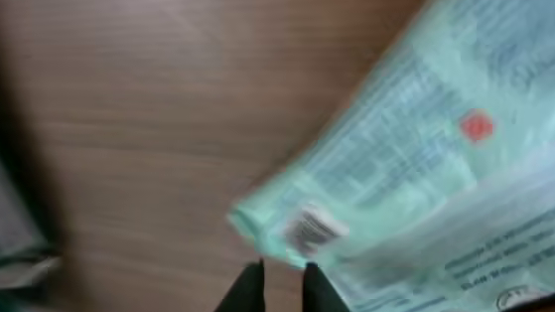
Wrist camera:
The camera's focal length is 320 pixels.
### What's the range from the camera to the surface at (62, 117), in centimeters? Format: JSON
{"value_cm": 14.2}

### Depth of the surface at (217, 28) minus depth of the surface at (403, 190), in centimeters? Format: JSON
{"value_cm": 2.6}

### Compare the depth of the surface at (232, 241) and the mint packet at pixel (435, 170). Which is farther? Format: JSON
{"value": "surface at (232, 241)"}

